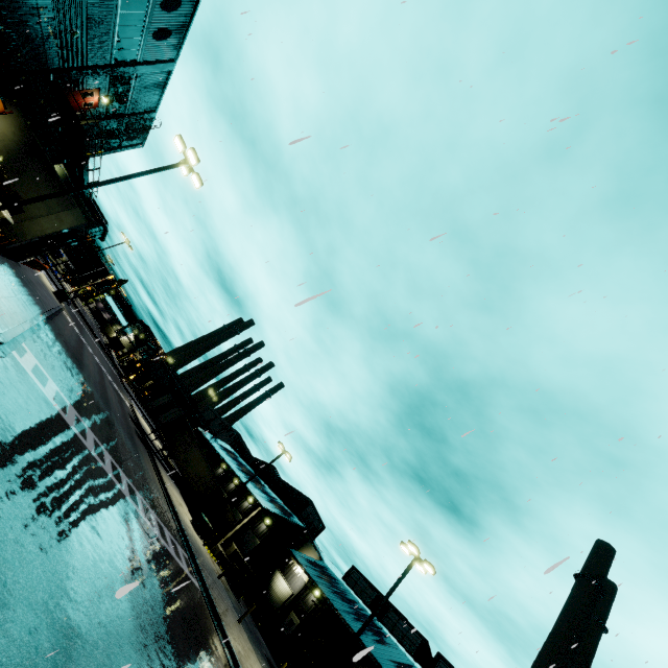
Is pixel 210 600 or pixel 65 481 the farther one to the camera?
pixel 210 600

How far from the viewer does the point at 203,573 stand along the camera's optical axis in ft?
62.2

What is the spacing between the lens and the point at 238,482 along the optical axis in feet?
151

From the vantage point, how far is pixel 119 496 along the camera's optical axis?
45.8 feet

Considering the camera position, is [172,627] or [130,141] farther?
[130,141]

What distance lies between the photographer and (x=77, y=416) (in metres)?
15.5

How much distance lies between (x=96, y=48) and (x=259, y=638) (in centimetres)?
4108

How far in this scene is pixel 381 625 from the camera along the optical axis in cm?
3173

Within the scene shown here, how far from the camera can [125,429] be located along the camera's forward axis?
2792 centimetres

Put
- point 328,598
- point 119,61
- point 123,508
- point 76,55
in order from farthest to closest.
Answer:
point 328,598, point 119,61, point 76,55, point 123,508

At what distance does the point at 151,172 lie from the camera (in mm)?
16062

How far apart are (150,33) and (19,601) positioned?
88.1 ft

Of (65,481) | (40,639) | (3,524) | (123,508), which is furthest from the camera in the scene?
(123,508)

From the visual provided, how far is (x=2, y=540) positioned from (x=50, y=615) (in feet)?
4.95

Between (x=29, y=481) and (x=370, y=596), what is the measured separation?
39.4 m

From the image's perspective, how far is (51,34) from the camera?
17.0 m

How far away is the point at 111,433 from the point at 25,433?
523 inches

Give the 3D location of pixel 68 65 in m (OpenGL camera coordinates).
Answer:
(-15.63, 15.82, -19.66)

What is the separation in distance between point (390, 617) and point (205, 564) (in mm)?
22998

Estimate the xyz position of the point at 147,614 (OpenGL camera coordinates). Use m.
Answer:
(-5.23, -7.87, -9.38)

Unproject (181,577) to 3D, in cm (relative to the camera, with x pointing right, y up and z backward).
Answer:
(-700, -1115, -1528)

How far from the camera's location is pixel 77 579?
7.09 m

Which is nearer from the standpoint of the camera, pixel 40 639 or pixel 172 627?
pixel 40 639
